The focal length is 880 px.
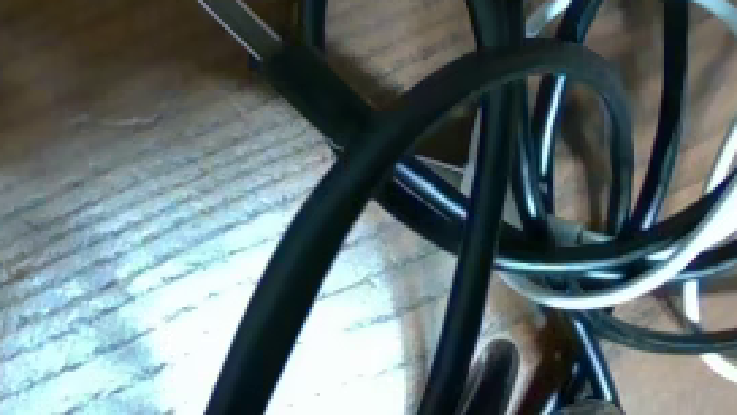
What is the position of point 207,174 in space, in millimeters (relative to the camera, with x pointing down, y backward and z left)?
(-6, -148, 27)

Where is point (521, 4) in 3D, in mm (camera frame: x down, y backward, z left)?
(-34, -148, -26)

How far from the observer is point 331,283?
162 millimetres

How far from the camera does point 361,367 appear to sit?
0.168 m

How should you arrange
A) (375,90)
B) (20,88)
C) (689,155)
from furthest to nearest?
(689,155)
(375,90)
(20,88)

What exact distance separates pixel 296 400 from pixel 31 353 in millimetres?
48

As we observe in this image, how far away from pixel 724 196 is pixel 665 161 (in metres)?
0.018

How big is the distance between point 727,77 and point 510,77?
3.23 inches

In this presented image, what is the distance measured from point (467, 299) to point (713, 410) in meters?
0.112

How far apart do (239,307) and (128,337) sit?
0.77 inches

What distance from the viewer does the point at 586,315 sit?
17.0cm

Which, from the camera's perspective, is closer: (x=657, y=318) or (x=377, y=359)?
(x=377, y=359)

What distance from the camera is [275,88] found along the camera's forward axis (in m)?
0.146

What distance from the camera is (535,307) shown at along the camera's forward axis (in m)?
0.175

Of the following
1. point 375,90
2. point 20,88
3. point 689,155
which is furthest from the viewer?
point 689,155

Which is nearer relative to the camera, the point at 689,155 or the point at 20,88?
the point at 20,88

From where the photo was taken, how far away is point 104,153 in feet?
0.465

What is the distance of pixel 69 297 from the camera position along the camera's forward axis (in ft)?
0.478

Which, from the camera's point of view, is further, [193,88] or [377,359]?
[377,359]

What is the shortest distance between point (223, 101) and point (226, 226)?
0.071 ft

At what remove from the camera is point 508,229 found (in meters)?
0.148

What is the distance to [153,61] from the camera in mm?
140

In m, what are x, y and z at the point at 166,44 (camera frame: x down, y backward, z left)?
(-0.026, -0.140, 0.032)
